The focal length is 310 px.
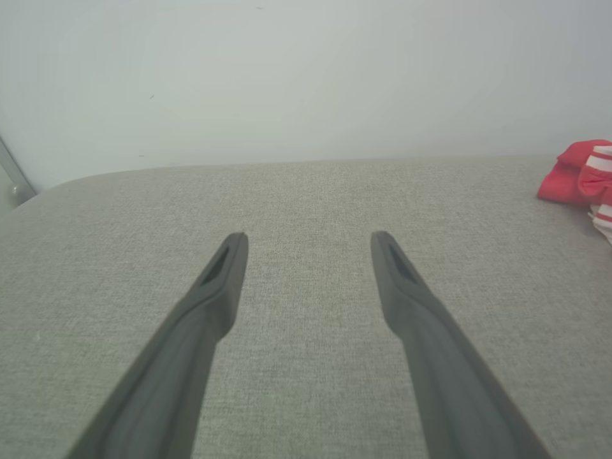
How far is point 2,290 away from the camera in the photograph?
9.55 inches

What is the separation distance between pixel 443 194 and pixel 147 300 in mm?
263

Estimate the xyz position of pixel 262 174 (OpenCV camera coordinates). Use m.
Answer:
(-0.052, -0.066, 0.376)

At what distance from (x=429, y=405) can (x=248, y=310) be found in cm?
15.4

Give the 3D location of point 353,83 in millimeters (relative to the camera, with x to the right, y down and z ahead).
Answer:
(80, -246, 513)

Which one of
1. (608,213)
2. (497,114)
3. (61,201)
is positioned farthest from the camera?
(497,114)

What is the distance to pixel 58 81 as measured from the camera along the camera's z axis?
54.5 centimetres

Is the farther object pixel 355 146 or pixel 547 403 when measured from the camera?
pixel 355 146

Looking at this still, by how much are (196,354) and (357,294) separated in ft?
0.482

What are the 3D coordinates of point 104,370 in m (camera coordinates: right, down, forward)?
(-0.113, 0.080, 0.180)

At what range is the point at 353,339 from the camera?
0.179 m

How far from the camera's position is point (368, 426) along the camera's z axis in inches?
5.71

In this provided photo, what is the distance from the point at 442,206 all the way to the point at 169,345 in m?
0.263

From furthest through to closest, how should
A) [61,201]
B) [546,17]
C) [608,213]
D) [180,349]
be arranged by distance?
[546,17] > [61,201] > [608,213] > [180,349]

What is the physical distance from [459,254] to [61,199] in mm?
427

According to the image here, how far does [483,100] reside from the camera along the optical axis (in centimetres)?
51.2

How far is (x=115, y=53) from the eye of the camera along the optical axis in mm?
512

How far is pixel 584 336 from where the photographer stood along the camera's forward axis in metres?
0.165

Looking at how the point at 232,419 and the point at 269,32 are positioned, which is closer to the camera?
the point at 232,419

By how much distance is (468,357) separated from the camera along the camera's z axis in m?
0.062

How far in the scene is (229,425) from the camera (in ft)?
0.498

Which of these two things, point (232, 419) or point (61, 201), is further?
point (61, 201)

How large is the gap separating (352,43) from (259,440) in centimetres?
52.1
